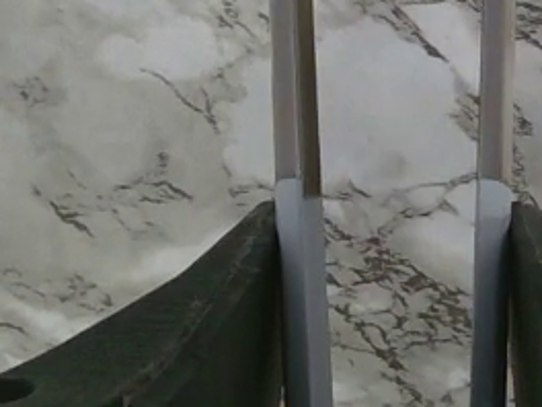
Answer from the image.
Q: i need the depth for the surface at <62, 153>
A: ~22 cm
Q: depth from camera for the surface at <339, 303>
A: ~21 cm
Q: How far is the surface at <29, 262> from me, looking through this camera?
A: ~22 cm
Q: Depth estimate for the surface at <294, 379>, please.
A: ~13 cm
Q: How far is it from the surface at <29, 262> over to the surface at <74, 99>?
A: ~4 cm
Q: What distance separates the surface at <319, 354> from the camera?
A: ~13 cm
